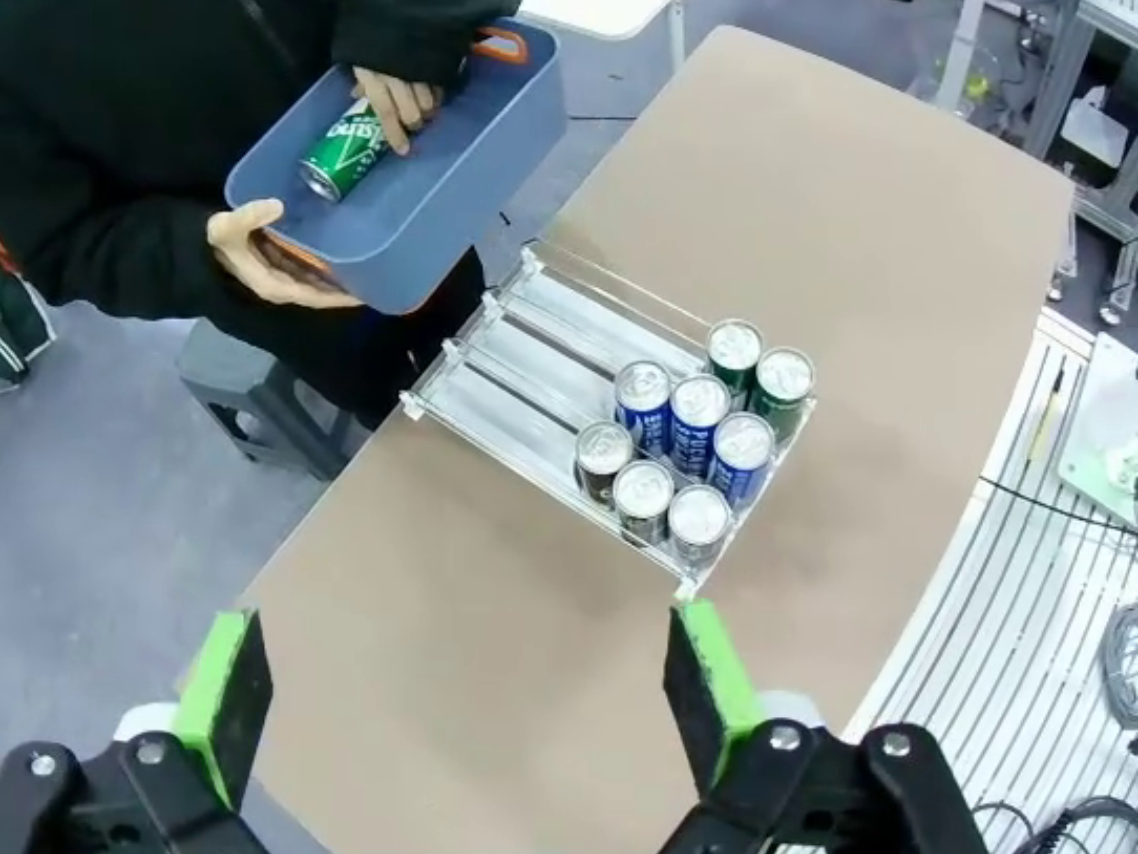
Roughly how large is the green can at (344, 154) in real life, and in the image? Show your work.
True size ~ 8.8 cm
Edges: (313, 190), (377, 118)
Size in the image = sqrt((377 - 313)**2 + (190 - 118)**2) = 96 px
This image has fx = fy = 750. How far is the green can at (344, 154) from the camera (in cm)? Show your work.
Distance from the camera = focal length * true size / size in the image = 750 * 8.8 / 96 = 68.8 cm
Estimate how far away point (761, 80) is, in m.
0.958
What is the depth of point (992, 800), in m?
0.619
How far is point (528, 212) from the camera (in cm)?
209.6
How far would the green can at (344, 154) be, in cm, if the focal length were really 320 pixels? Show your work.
Distance from the camera = focal length * true size / size in the image = 320 * 8.8 / 96 = 29.3 cm
